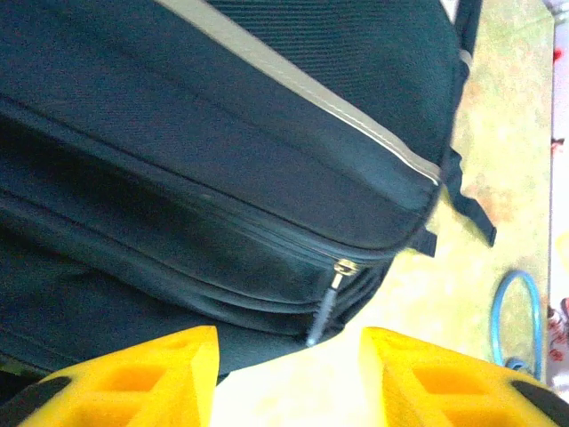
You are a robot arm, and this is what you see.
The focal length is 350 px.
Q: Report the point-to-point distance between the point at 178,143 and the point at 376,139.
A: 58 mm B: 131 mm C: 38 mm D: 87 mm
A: D
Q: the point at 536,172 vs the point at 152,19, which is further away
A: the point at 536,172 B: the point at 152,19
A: A
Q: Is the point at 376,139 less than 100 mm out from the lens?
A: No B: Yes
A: A
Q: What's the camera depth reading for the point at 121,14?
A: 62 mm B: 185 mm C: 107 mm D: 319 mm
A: C
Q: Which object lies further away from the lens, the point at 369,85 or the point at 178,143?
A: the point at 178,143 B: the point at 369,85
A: B
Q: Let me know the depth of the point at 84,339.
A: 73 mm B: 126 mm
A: B
